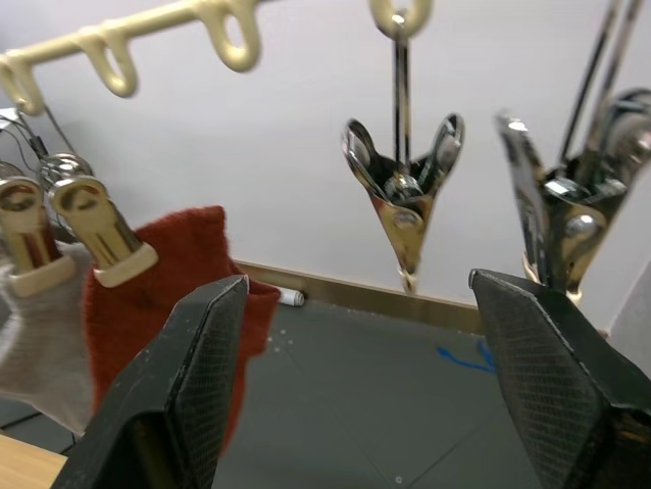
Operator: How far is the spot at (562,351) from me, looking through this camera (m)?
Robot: 0.067 m
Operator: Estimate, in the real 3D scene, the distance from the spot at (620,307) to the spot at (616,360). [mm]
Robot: 1050 mm
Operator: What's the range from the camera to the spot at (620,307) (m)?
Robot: 0.895 m
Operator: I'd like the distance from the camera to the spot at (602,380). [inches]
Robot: 2.4 in
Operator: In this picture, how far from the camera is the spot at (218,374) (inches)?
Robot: 3.1 in
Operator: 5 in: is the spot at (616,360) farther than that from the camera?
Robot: no
